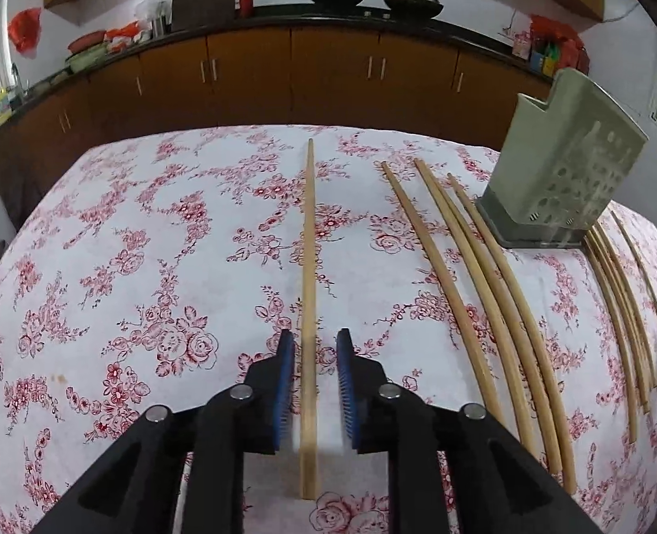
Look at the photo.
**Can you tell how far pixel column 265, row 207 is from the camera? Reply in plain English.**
Pixel column 265, row 207 sits about 0.190m away.

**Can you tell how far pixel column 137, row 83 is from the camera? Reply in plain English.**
Pixel column 137, row 83 sits about 0.940m away.

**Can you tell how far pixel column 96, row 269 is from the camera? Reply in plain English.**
Pixel column 96, row 269 sits about 0.145m away.

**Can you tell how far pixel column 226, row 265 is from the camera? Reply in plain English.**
Pixel column 226, row 265 sits about 0.157m away.

